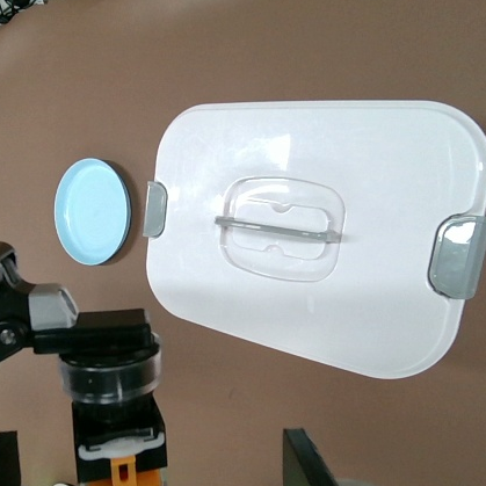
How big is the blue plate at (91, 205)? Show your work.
Real size ≈ 18.1 cm
Edge pixels: (92, 159), (92, 265)
Apparent size = 265 - 159 = 106 px
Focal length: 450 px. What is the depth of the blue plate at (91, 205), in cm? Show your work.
Distance from the camera = focal length · real size / apparent size = 450 · 18.1 / 106 = 76.8 cm
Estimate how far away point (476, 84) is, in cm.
45.9
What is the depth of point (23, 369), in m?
0.965
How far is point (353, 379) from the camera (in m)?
0.559
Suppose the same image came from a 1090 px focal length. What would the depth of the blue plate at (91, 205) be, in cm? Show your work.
Distance from the camera = focal length · real size / apparent size = 1090 · 18.1 / 106 = 186.1 cm
